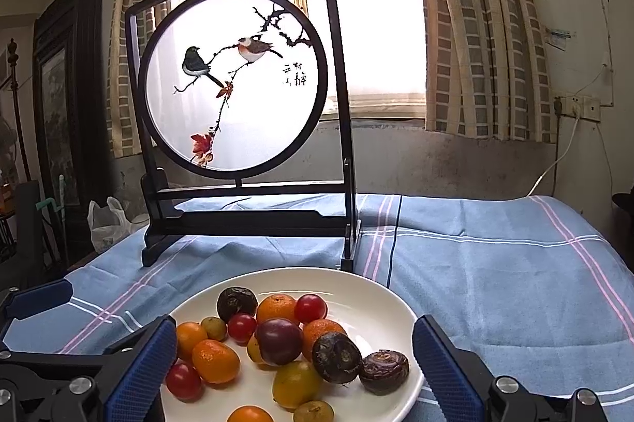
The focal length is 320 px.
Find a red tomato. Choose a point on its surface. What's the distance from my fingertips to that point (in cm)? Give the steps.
Where the fingertips would meet: pixel (298, 319), depth ≈ 12.9 cm
Red tomato: pixel (312, 308), depth ≈ 28.8 cm
Forward = object depth - fingertip depth = 28.8 - 12.9 = 15.9 cm
Right of the fingertips ≈ 1.4 cm
Down from the fingertips ≈ 3.4 cm
Distance = sqrt(forward^2 + right^2 + down^2) = sqrt(15.9^2 + 1.4^2 + 3.4^2) = 16.3 cm
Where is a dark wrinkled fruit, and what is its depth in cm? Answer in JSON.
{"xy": [384, 371], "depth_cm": 22.0}
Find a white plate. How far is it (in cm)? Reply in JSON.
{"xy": [375, 317], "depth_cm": 30.7}
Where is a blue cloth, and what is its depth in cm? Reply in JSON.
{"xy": [521, 282], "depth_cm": 32.9}
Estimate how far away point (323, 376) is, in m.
0.218
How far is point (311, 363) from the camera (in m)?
0.229
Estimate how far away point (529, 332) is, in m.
0.256
